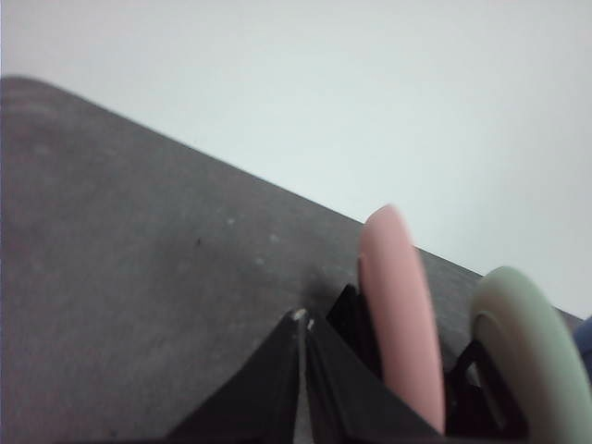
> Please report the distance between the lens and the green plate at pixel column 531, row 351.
0.325 metres
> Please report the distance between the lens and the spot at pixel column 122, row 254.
0.410 metres
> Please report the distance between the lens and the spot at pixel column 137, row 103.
0.687 metres
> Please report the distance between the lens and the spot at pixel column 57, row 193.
0.444 metres
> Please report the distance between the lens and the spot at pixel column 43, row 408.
0.260 metres
